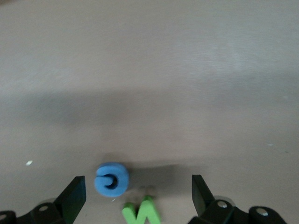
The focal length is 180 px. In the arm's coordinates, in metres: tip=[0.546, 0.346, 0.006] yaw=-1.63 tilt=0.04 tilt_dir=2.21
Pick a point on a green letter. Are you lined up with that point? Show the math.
Green letter: pixel (142, 212)
Spot straight below the gripper: (139, 173)
Gap right in the picture: about 0.003 m
Gap up in the picture: about -0.037 m
Picture right, in the arm's axes = (cos(yaw), sin(yaw)) = (cos(-1.63), sin(-1.63)) = (-0.059, -0.998)
Picture up, in the arm's axes = (-sin(yaw), cos(yaw)) = (0.998, -0.059)
Move = gap right * picture right + gap up * picture up = 0.003 * (-0.059, -0.998) + (-0.037) * (0.998, -0.059) = (-0.037, -0.001) m
Target = tip + move = (0.546, 0.346) + (-0.037, -0.001) = (0.509, 0.345) m
Length of the move = sqrt((-0.037)^2 + (-0.001)^2) = 0.037 m
Lined up (within 0.02 m)? 0.037 >= 0.02, so no
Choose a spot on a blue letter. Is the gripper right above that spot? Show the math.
Blue letter: pixel (111, 178)
Spot straight below the gripper: (139, 173)
Gap right in the picture: about -0.025 m
Gap up in the picture: about -0.001 m
Picture right, in the arm's axes = (cos(yaw), sin(yaw)) = (cos(-1.63), sin(-1.63)) = (-0.059, -0.998)
Picture up, in the arm's axes = (-sin(yaw), cos(yaw)) = (0.998, -0.059)
Move = gap right * picture right + gap up * picture up = -0.025 * (-0.059, -0.998) + (-0.001) * (0.998, -0.059) = (0.000, 0.025) m
Target = tip + move = (0.546, 0.346) + (0.000, 0.025) = (0.546, 0.371) m
Length of the move = sqrt(0.000^2 + 0.025^2) = 0.025 m
Lined up (within 0.02 m)? 0.025 >= 0.02, so no
